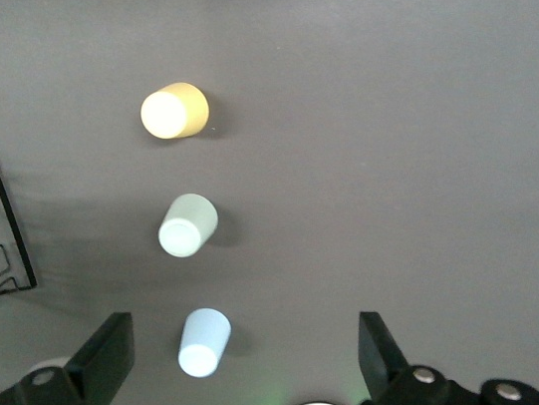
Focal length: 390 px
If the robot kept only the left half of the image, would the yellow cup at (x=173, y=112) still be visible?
yes
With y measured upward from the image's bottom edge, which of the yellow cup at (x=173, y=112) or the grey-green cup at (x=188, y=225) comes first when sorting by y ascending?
the grey-green cup
